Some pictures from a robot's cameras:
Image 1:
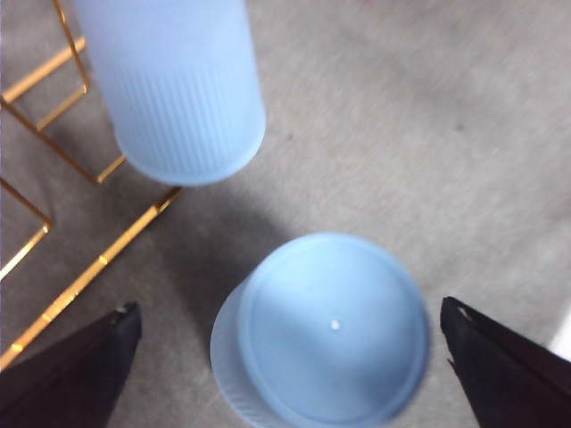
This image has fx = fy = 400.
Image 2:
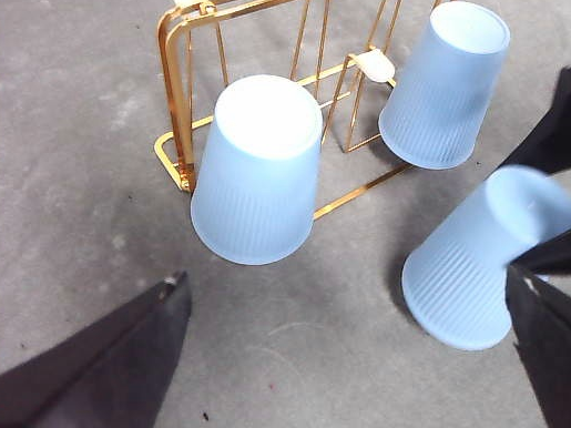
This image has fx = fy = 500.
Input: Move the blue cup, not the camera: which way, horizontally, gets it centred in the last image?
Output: left
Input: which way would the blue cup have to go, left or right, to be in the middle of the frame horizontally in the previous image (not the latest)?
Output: right
